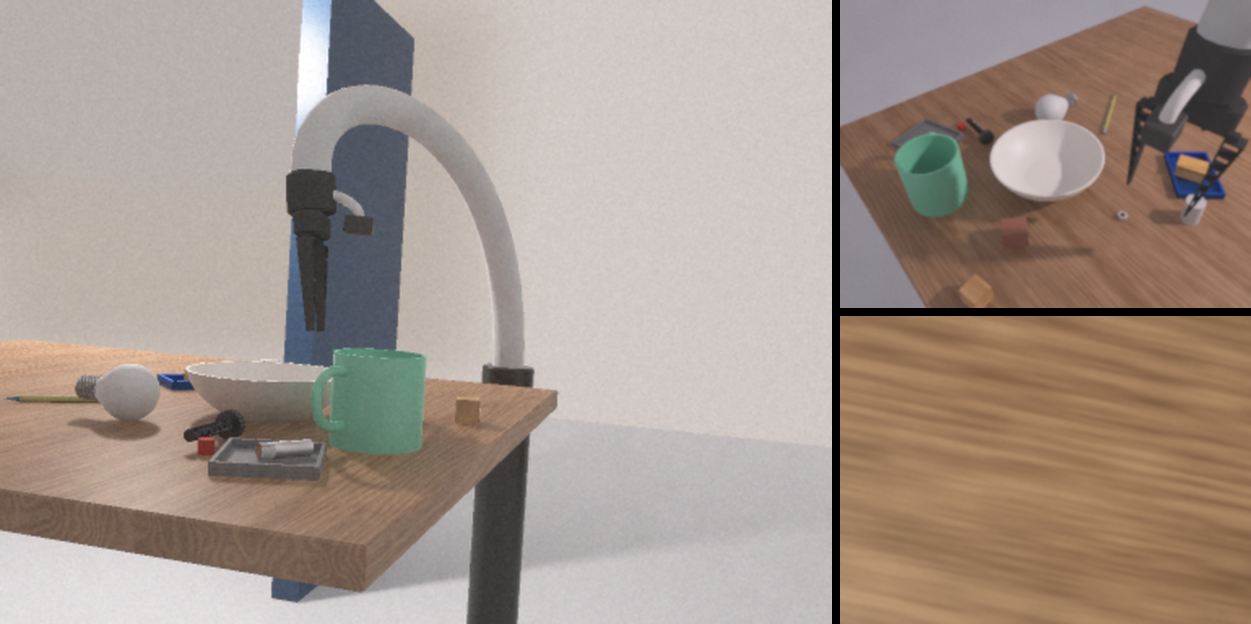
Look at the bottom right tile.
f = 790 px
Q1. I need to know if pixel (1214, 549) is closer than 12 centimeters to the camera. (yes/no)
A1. No.

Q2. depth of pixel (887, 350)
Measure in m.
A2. Approx. 0.218 meters.

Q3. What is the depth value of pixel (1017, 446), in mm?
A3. Approx. 217 millimeters.

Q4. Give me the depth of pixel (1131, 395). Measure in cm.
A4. Approx. 21.2 centimeters.

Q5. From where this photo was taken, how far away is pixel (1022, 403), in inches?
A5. Approx. 8.5 inches.

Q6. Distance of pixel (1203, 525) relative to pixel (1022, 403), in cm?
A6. Approx. 5.9 centimeters.

